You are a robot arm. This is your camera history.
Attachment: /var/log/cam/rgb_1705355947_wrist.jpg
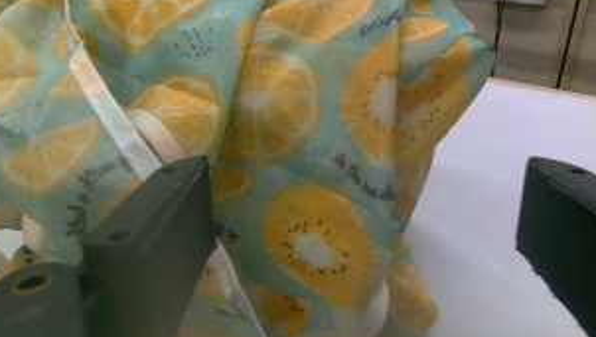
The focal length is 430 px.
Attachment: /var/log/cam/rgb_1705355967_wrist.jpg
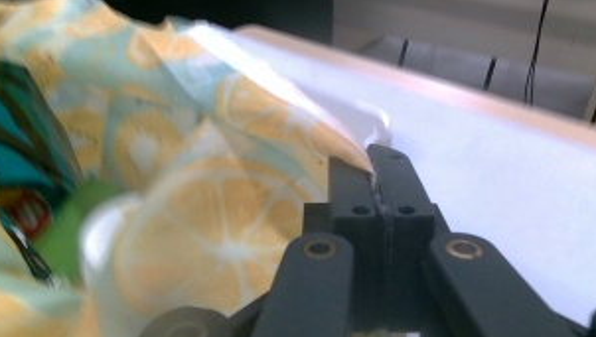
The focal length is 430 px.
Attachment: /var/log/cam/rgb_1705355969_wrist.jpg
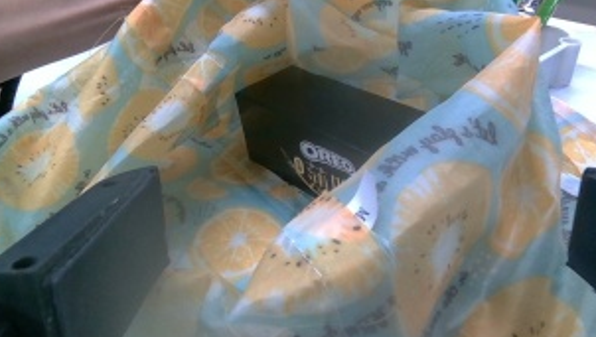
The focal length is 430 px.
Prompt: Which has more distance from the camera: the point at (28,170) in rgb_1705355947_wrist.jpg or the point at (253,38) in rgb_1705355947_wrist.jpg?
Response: The point at (253,38) in rgb_1705355947_wrist.jpg.

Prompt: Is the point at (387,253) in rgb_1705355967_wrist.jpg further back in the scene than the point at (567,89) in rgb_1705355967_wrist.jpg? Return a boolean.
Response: False

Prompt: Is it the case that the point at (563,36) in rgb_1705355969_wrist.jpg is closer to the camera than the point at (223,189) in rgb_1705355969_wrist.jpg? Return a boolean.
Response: False

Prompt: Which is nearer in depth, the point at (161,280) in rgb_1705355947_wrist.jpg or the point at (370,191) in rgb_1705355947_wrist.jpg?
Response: The point at (161,280) in rgb_1705355947_wrist.jpg.

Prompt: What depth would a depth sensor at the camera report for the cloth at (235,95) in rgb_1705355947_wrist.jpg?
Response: ~15.7 centimeters.

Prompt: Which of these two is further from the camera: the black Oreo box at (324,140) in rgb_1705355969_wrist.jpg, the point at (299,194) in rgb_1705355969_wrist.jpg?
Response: The point at (299,194) in rgb_1705355969_wrist.jpg.

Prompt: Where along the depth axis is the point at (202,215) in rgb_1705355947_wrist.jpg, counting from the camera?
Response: ~9.3 centimeters.

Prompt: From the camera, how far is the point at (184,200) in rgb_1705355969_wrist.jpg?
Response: ~27.0 centimeters.

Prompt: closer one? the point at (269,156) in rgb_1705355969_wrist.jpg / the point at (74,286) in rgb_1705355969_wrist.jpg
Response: The point at (74,286) in rgb_1705355969_wrist.jpg.

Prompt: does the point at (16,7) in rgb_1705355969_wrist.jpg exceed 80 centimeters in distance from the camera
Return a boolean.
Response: False

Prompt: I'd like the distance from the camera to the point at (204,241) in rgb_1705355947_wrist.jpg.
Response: ~9.5 centimeters.

